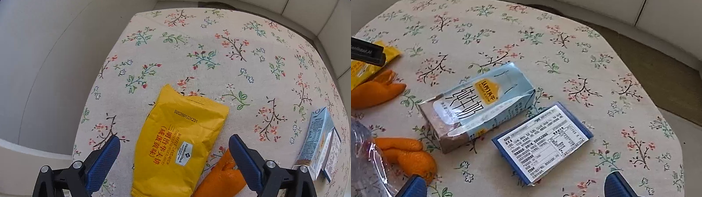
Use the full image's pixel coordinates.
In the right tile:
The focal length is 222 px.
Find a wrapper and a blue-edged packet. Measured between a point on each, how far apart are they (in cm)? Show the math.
Wrapper: at (355, 71), depth ≈ 26.2 cm
Blue-edged packet: at (543, 142), depth ≈ 21.4 cm
Difference across the image ≈ 28.0 cm
Depth difference = 26.2 − 21.4 = 4.8 cm
Straight-line distance = √(difference across the image² + depth difference²) = √(28.0² + 4.8²) = 28.4 cm
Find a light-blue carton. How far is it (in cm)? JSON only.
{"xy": [480, 104], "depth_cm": 22.8}
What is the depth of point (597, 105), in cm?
27.1
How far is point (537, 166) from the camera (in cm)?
19.8
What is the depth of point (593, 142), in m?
0.239
